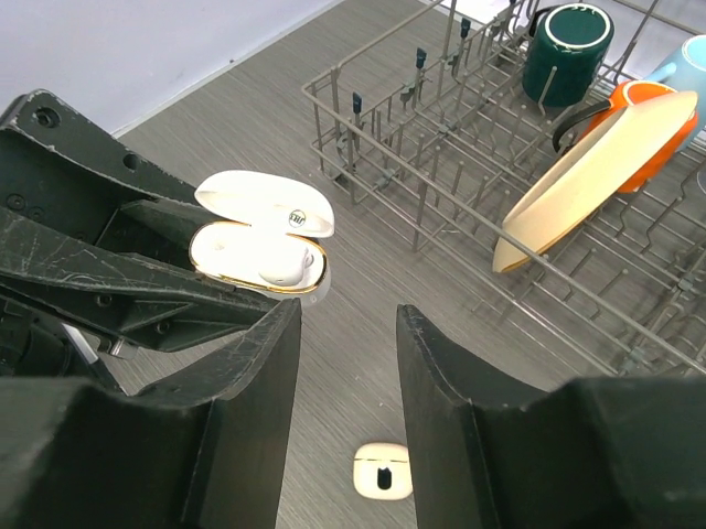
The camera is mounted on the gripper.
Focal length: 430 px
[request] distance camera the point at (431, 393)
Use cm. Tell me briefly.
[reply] Depth: 8.1 cm.
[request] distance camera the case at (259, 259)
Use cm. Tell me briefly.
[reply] Depth: 15.4 cm.
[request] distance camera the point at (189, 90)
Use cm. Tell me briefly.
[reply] Depth: 63.0 cm.
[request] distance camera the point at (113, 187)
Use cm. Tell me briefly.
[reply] Depth: 17.5 cm.
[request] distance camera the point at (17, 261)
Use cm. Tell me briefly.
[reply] Depth: 14.6 cm.
